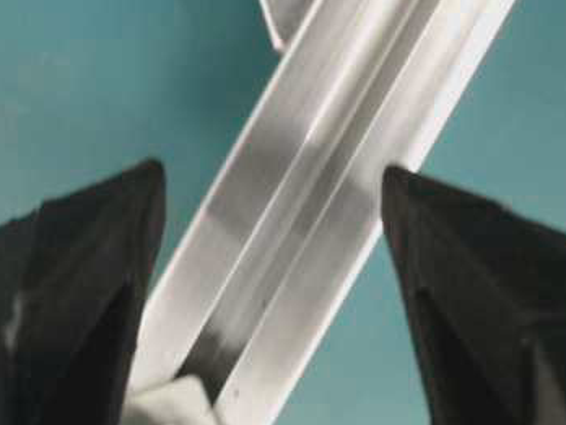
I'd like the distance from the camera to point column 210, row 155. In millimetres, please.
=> 210 millimetres.
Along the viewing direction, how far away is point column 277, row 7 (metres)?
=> 0.182 metres.
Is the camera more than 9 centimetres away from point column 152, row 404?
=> Yes.
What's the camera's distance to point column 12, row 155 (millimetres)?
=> 212 millimetres.
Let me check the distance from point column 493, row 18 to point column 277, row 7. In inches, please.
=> 1.5 inches.
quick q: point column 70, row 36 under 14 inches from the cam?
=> Yes.
